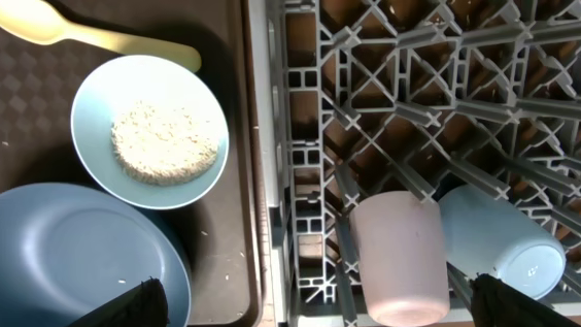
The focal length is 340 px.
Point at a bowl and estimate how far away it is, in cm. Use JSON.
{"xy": [133, 78], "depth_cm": 26.0}
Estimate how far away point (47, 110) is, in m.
0.295
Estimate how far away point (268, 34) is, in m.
0.197
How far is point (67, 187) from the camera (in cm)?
27.0
